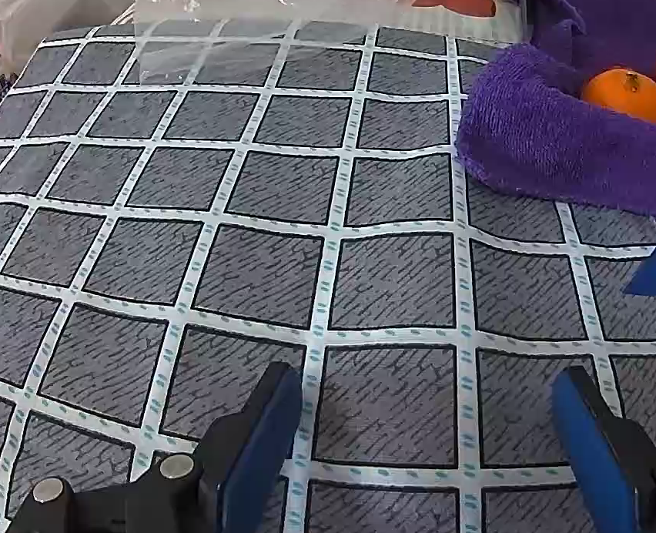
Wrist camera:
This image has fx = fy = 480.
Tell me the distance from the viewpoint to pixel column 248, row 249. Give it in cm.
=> 15.4 cm.
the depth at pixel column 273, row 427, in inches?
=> 3.6 in.
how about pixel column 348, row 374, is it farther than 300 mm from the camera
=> No.
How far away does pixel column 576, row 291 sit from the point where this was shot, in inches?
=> 5.4 in.
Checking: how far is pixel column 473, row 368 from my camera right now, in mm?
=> 120 mm.
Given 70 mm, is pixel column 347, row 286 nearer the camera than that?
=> No.
